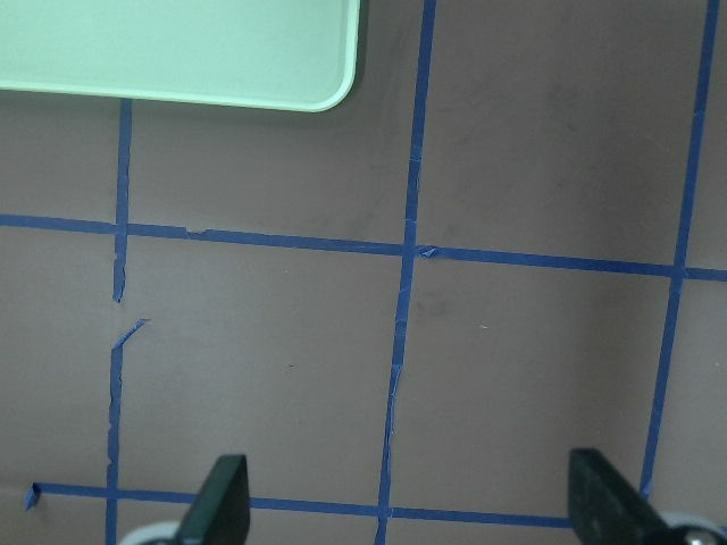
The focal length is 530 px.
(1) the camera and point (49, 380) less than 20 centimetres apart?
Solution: No.
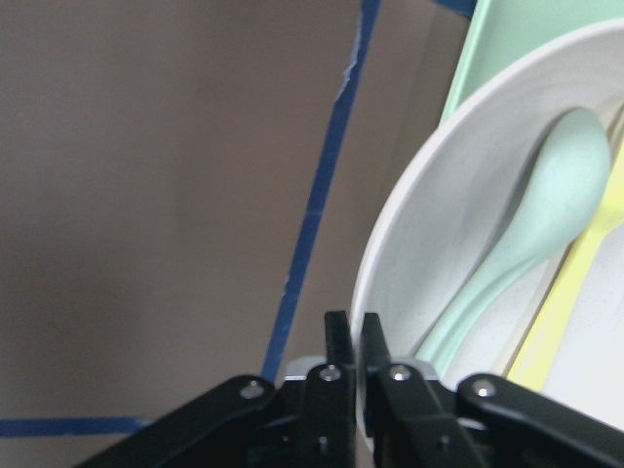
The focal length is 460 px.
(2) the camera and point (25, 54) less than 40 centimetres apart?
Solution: Yes.
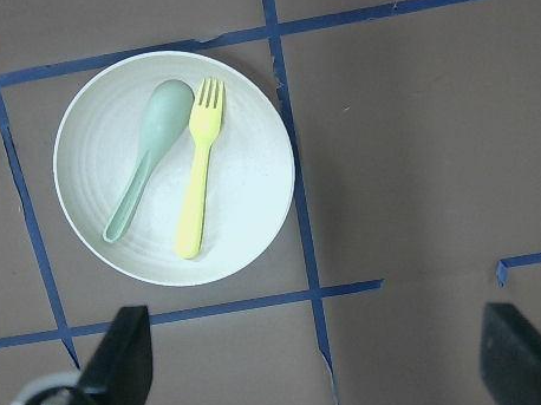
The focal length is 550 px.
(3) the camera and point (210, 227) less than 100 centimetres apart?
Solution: Yes.
